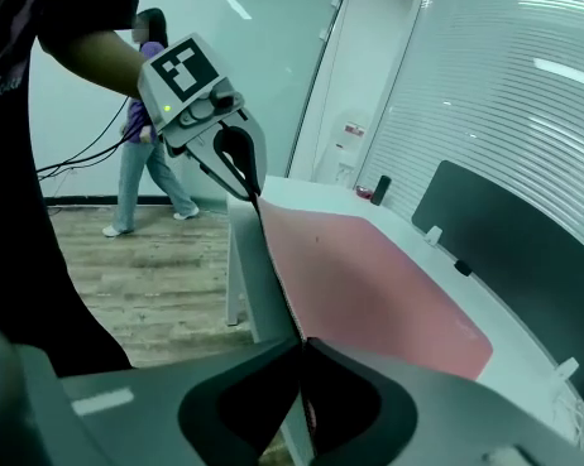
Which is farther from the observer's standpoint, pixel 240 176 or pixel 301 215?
pixel 301 215

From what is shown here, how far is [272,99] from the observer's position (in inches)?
54.66

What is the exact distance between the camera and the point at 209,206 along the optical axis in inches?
74.25

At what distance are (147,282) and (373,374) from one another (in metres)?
1.36

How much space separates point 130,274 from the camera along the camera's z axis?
3.345 ft

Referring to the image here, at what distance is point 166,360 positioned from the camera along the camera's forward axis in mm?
695

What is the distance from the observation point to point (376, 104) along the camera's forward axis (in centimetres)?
183.5

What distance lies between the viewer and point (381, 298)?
0.24m

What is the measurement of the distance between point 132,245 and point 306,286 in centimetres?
158.0

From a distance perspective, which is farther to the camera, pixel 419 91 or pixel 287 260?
pixel 419 91

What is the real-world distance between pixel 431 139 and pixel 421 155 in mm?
69

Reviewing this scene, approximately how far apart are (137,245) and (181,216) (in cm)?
50.2

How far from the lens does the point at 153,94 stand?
0.14 meters

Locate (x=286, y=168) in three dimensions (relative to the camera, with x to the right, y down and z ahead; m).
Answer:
(-0.057, -0.606, 1.762)

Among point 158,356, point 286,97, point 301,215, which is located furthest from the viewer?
point 286,97

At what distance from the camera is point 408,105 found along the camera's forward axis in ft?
2.00

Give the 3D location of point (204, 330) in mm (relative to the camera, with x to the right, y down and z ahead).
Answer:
(-464, 499, 884)

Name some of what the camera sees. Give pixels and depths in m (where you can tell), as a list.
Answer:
- white worktop [521,366]
- red mat [382,277]: 0.297 m
